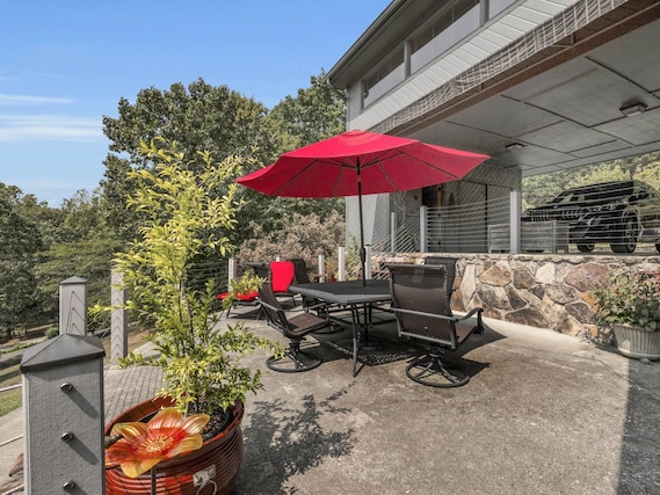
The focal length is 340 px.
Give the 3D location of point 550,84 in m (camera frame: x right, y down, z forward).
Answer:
(3.24, -2.40, 4.86)

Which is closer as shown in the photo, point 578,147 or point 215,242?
point 215,242

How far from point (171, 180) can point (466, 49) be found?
746 centimetres

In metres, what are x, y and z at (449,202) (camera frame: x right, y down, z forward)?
(3.49, -1.32, 9.79)

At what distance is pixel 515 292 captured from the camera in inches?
211

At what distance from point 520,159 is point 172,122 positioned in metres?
15.0

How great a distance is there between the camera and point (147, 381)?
3.40m

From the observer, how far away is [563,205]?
7.54 meters

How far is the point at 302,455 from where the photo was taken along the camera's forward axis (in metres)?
2.06

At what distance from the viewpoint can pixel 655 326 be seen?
3.38m

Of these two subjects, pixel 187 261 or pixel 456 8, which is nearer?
pixel 187 261

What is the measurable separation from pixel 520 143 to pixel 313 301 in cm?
618

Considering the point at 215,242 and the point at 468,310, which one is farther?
the point at 468,310

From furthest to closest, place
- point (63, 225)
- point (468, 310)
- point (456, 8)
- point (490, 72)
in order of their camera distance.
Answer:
point (63, 225) > point (456, 8) > point (468, 310) > point (490, 72)

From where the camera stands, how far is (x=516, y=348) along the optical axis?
4.00 m

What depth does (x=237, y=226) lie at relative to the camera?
16.7m

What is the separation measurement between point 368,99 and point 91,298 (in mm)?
15373

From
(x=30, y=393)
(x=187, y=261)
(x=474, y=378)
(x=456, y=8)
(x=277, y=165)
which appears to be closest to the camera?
(x=30, y=393)

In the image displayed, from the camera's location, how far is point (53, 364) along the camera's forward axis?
1.09 metres

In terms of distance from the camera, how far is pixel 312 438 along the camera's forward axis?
2.23 metres

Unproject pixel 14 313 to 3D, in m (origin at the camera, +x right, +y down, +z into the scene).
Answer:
(-21.61, 4.54, 24.54)

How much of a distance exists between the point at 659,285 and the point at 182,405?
4.86m

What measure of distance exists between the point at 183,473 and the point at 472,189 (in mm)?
10102
